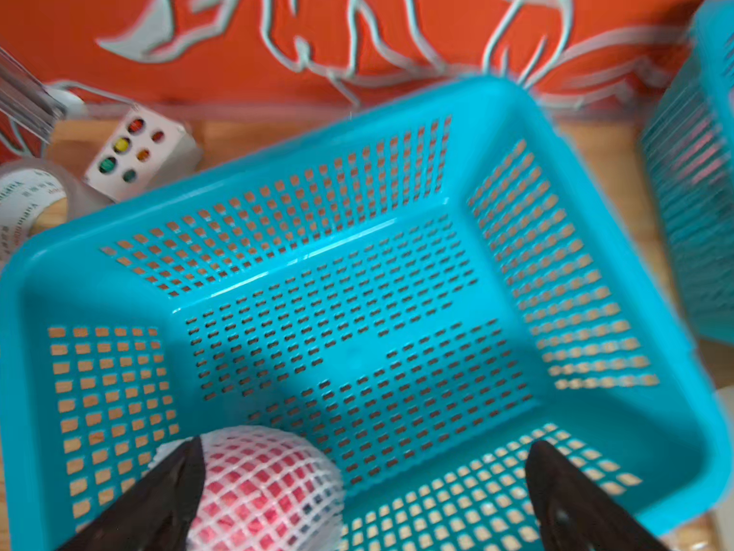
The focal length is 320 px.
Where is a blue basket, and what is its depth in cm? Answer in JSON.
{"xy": [250, 179], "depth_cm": 20.6}
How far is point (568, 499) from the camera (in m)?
0.077
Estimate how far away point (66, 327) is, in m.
0.201
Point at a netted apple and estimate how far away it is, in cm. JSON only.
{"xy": [269, 494], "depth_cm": 18.4}
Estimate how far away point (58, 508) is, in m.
0.166
